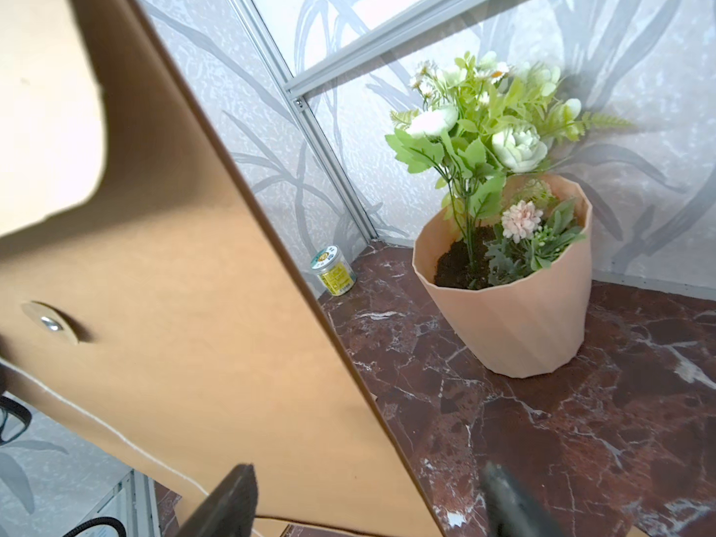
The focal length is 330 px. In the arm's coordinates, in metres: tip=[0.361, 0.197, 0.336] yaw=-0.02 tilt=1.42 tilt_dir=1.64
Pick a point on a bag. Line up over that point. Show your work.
Bag: pixel (160, 246)
Spot straight below the gripper: below the picture
Error right in the picture: about -0.030 m
Error up in the picture: about 0.035 m
Picture right, in the arm's axes = (cos(yaw), sin(yaw)) = (cos(-0.02), sin(-0.02)) = (1.000, -0.020)
Picture up, in the arm's axes = (-sin(yaw), cos(yaw)) = (0.020, 1.000)
Move = error right * picture right + error up * picture up = -0.030 * (1.000, -0.020) + 0.035 * (0.020, 1.000) = (-0.029, 0.036) m
New position = tip + move = (0.361, 0.197) + (-0.029, 0.036) = (0.332, 0.233) m
Length of the move = sqrt((-0.029)^2 + 0.036^2) = 0.046 m
Lined up already (within 0.02 m)? 0.046 >= 0.02, so no
